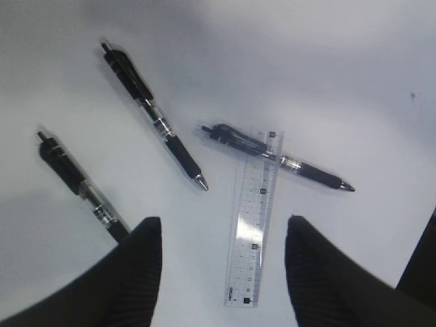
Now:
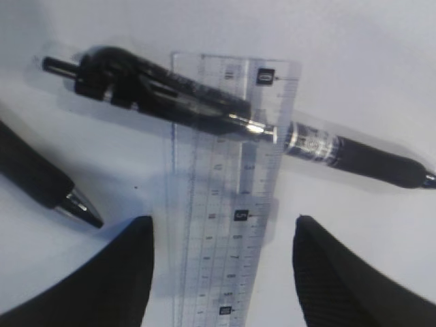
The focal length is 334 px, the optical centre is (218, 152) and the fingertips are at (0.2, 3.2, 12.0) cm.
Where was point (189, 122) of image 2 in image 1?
[244, 150]
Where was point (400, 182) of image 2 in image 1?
[329, 185]
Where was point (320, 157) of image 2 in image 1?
[293, 168]
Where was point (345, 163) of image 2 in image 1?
[303, 173]
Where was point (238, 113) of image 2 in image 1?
[262, 147]
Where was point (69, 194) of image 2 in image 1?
[198, 175]
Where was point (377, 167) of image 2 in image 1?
[318, 176]
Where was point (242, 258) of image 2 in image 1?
[263, 215]
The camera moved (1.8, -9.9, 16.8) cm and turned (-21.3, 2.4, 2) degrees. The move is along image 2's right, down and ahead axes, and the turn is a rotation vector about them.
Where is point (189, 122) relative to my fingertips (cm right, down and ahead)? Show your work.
In image 1: (244, 150)
Lens distortion: small
Corrected for the turn = (244, 150) rotated by (21.3, -2.4, -2) degrees = (229, 19)
Disparity in y = 19 − 122 = -103 px
Pixels from centre = 19 − 152 = -133 px
Depth = (focal length × move down − pixels from centre × move ahead) / disparity = (334 × (-9.9) − (-133) × 16.8) / (-103) = (-3306.6 − (-2234.4)) / (-103) = -1072.2 / (-103) = 10.4 cm
Right of the camera = (x − centre x) × depth / focal length = (189 − 218) × 10.4 / 334 = -0.9 cm
Down from the camera = (y − centre y) × depth / focal length = (122 − 152) × 10.4 / 334 = -0.9 cm
From the fingertips = (right, down, depth) − fingertips = (-0.9, -0.9, 10.4) − (0.2, 3.2, 12.0) = (-1.1, -4.1, -1.6) cm
Would the fingertips close on that exact spot? no
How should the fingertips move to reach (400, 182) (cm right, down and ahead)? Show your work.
In image 1: (329, 185)
Lens distortion: small
Corrected for the turn = (329, 185) rotated by (21.3, -2.4, -2) degrees = (316, 55)
Disparity in y = 55 − 182 = -127 px
Pixels from centre = 55 − 152 = -97 px
Depth = (focal length × move down − pixels from centre × move ahead) / disparity = (334 × (-9.9) − (-97) × 16.8) / (-127) = (-3306.6 − (-1629.6)) / (-127) = -1677 / (-127) = 13.2 cm
Right of the camera = (x − centre x) × depth / focal length = (400 − 218) × 13.2 / 334 = 7.2 cm
Down from the camera = (y − centre y) × depth / focal length = (182 − 152) × 13.2 / 334 = 1.2 cm
From the fingertips = (right, down, depth) − fingertips = (7.2, 1.2, 13.2) − (0.2, 3.2, 12.0) = (7.0, -2.0, 1.2) cm
Would the fingertips close on that exact spot? no
